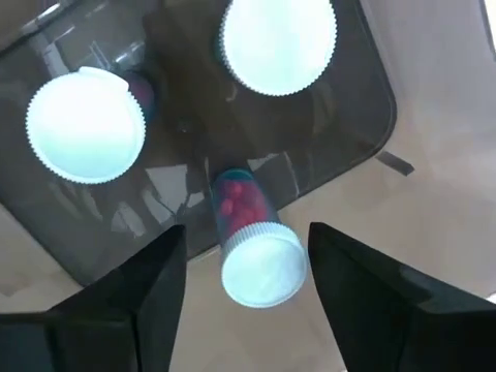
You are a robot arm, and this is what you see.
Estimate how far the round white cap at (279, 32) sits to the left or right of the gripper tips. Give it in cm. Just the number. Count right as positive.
0.3

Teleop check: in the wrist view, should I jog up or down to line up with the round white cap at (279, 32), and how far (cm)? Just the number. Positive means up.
6.1

